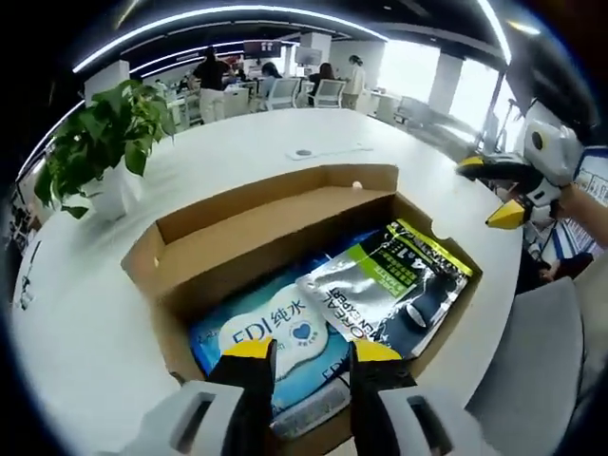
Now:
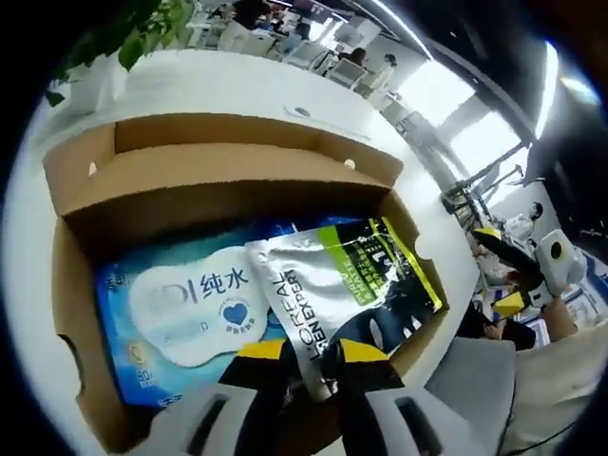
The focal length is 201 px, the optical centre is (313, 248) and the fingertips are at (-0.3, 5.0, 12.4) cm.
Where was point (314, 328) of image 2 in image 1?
[362, 325]
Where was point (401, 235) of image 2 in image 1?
[418, 227]
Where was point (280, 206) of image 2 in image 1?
[312, 245]
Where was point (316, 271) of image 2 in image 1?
[354, 282]
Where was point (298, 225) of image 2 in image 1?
[331, 253]
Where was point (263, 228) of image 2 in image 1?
[305, 265]
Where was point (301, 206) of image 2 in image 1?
[328, 238]
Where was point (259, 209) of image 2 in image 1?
[297, 252]
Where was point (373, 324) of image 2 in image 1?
[411, 308]
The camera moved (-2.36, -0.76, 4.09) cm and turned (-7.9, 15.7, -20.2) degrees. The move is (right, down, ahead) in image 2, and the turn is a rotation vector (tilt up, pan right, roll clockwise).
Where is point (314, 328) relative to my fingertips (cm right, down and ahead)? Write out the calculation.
Same point in image 1: (362, 325)
Lens distortion: too large to triangulate
Depth ~ 12.4 cm
Right of the camera ~ 0.0 cm
Down from the camera ~ 5.3 cm
Offset = (right, down, depth) - fingertips = (0.0, 5.3, 12.4) - (-0.3, 5.0, 12.4) = (0.3, 0.3, 0.0) cm
Between the fingers? yes
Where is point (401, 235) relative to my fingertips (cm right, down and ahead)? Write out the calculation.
Same point in image 1: (418, 227)
Lens distortion: too large to triangulate
Depth ~ 20.7 cm
Right of the camera ~ 9.8 cm
Down from the camera ~ -1.5 cm
Offset = (right, down, depth) - fingertips = (9.8, -1.5, 20.7) - (-0.3, 5.0, 12.4) = (10.1, -6.5, 8.3) cm
Between the fingers? no
